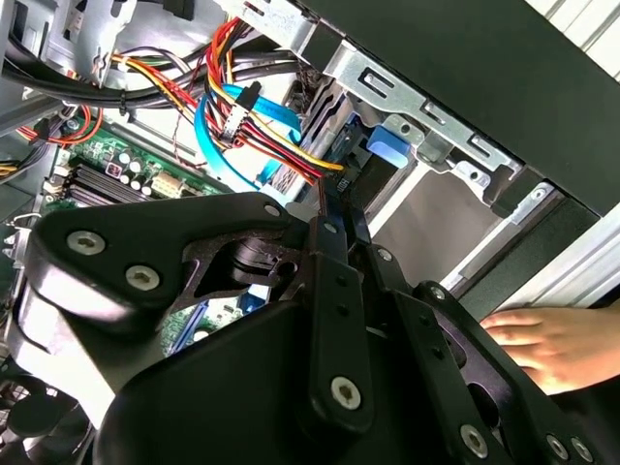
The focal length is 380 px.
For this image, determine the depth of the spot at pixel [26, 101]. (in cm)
It's 22.8 centimetres away.

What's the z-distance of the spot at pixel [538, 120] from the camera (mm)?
Somewhere near 130 millimetres.

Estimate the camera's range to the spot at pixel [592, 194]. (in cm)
Estimated at 14.4 centimetres.

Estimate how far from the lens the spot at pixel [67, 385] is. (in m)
Looks like 0.071 metres.

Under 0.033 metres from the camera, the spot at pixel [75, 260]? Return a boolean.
False

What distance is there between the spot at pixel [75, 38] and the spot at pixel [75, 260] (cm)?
I get 21.1 centimetres.

